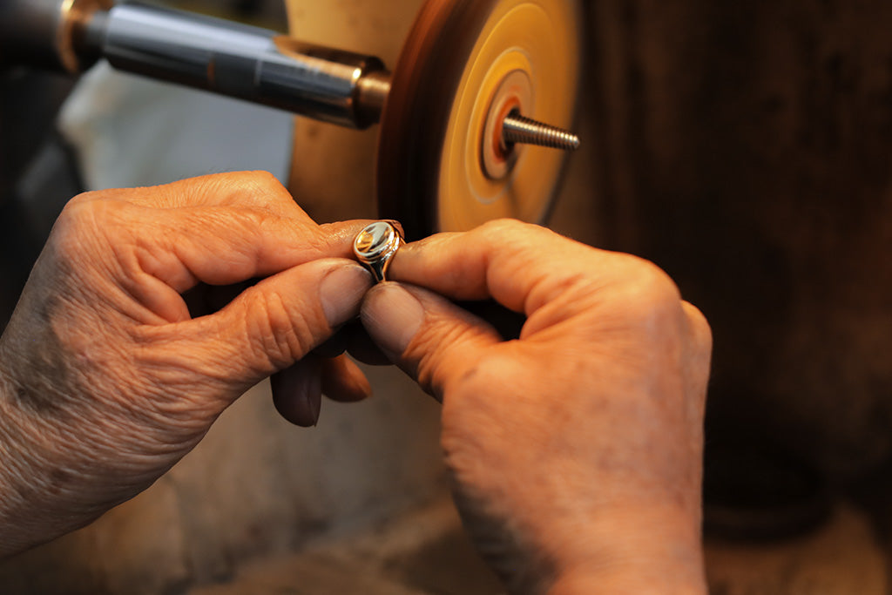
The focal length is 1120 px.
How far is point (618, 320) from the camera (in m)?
0.350
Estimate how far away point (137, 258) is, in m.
0.391
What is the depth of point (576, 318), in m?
0.355
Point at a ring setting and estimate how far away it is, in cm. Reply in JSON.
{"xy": [377, 247], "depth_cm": 40.1}
